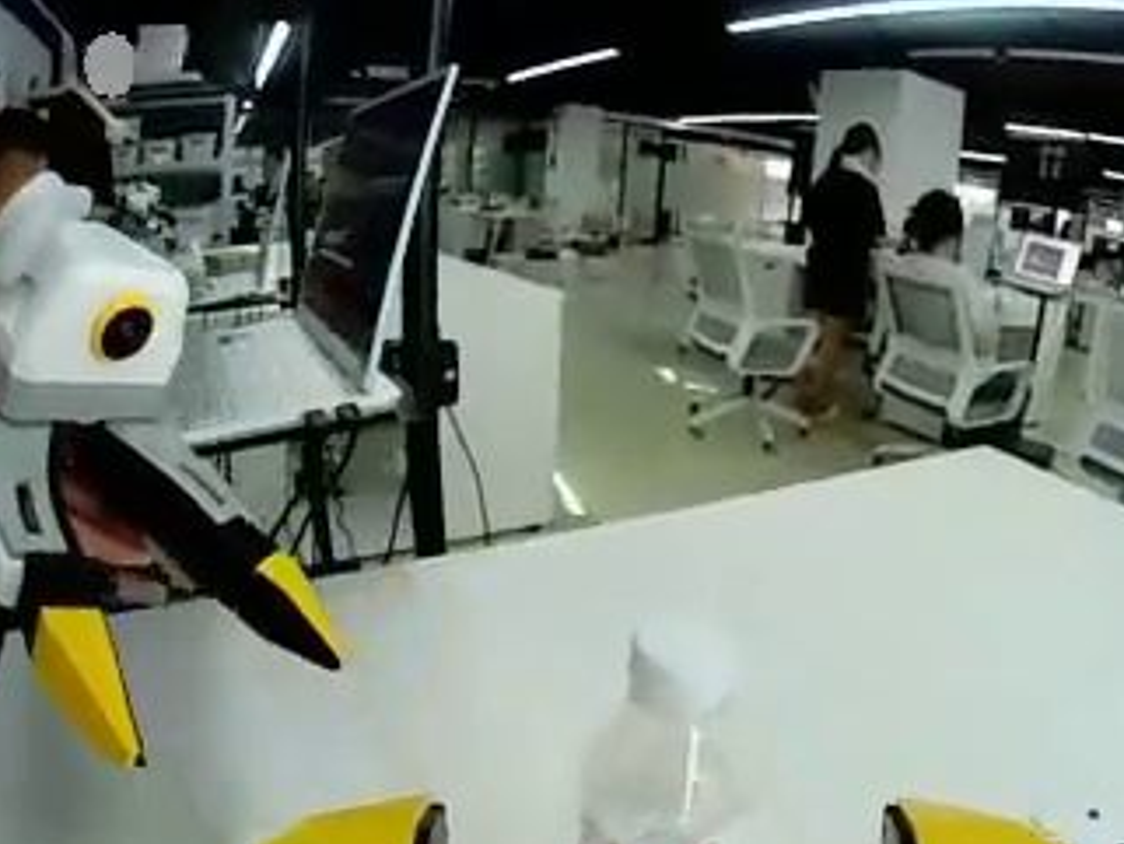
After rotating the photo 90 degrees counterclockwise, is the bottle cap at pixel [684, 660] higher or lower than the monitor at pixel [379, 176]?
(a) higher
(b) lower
(a)
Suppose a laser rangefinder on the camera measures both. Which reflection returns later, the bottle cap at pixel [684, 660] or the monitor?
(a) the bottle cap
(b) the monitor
(b)
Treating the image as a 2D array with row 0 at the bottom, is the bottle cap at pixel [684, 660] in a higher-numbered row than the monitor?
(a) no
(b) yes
(a)
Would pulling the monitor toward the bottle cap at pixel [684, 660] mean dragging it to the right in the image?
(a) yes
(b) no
(a)
